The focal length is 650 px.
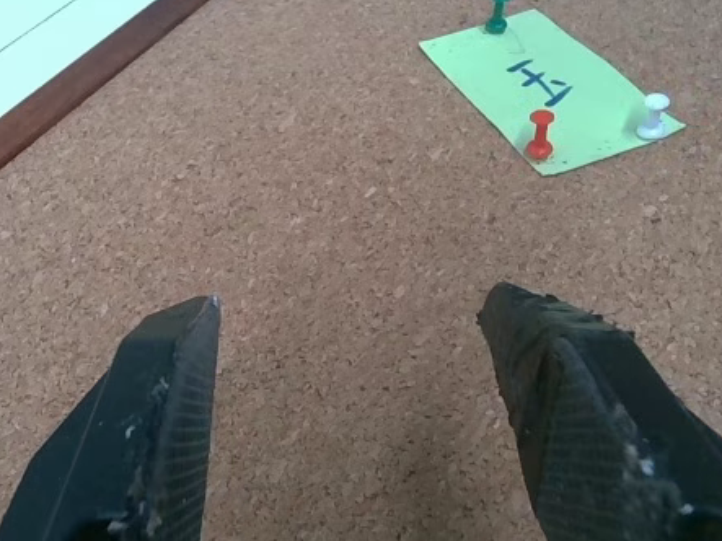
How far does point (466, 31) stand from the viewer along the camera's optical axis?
0.233 meters

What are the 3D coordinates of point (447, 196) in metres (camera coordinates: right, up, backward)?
(0.024, 0.021, -0.186)

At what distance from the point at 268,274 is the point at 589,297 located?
82 mm

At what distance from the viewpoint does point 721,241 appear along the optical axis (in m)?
0.176

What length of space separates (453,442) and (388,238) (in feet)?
0.193

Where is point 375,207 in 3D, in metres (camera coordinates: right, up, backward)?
(0.004, 0.018, -0.183)

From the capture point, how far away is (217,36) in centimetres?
23.4

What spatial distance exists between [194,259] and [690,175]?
0.471 feet

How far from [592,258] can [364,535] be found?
93mm

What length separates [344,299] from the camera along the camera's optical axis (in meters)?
0.164

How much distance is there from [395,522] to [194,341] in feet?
0.209

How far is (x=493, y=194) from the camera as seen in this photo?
18.6 centimetres

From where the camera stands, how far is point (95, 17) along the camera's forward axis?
0.250 m

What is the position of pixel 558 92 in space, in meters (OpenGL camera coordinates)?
(0.064, 0.058, -0.213)

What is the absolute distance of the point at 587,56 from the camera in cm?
22.4

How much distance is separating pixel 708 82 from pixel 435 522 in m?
0.172

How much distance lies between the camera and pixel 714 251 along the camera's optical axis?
0.174m

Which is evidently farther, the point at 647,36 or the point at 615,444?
the point at 647,36

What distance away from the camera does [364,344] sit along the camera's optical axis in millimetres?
156

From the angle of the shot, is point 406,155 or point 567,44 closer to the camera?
point 406,155

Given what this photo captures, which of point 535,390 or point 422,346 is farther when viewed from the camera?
point 422,346

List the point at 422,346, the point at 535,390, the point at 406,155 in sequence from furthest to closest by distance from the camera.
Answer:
the point at 406,155 > the point at 422,346 > the point at 535,390

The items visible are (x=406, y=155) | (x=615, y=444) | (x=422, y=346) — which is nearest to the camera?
(x=615, y=444)
